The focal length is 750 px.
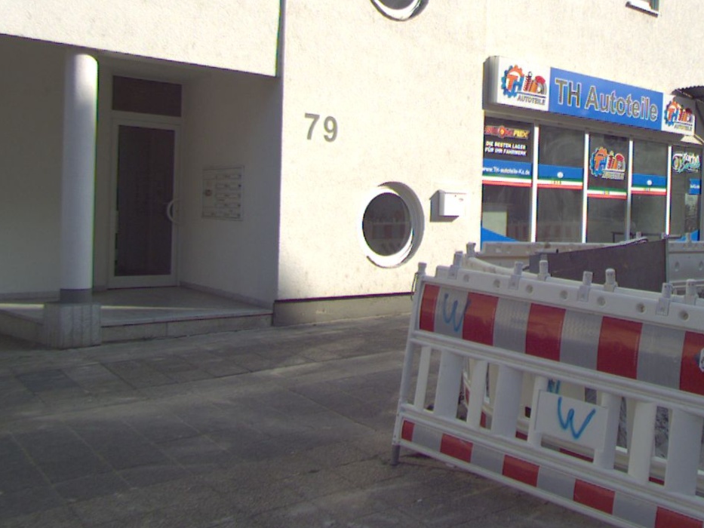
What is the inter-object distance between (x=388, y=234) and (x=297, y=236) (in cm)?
246

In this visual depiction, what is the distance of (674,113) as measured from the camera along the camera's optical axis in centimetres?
1172

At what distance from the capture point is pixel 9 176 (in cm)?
861

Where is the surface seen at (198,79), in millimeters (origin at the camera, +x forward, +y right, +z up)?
(9844, -1941, 2279)

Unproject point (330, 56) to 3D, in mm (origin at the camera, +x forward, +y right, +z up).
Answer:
(8225, -230, 2192)

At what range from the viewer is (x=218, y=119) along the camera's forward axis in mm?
9353

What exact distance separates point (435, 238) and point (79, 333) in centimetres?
411

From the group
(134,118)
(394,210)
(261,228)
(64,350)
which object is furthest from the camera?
(394,210)

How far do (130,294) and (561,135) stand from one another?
9.39m

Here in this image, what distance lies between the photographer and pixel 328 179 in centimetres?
831

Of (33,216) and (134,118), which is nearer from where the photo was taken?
(33,216)

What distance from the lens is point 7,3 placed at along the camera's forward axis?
6.57m

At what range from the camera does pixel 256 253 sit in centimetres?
854

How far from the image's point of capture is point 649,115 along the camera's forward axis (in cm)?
1133

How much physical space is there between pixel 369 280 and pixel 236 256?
61.7 inches

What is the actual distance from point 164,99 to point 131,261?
2.77 meters

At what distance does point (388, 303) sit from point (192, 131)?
3.43 m

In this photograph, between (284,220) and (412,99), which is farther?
(412,99)

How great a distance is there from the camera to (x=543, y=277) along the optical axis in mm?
3752

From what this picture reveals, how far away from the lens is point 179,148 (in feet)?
33.5

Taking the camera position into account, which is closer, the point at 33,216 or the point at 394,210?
the point at 33,216

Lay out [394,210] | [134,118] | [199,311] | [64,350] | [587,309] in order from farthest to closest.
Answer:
[394,210] > [134,118] > [199,311] > [64,350] > [587,309]

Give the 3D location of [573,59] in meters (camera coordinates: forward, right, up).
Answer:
(10.48, 3.23, 2.87)
